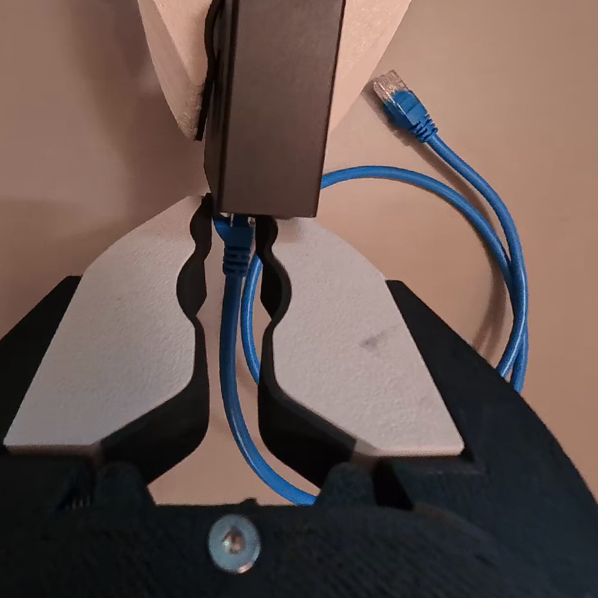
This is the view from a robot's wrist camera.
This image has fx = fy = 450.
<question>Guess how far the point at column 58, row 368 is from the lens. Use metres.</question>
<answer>0.072 metres.</answer>
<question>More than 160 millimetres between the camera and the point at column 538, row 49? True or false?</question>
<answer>True.</answer>
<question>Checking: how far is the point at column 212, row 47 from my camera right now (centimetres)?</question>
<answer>11.1 centimetres.</answer>
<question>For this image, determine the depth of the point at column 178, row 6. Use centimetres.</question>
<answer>10.1 centimetres.</answer>
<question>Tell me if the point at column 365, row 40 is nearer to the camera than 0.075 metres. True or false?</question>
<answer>False.</answer>
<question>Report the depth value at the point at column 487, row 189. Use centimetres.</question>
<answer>24.4 centimetres.</answer>
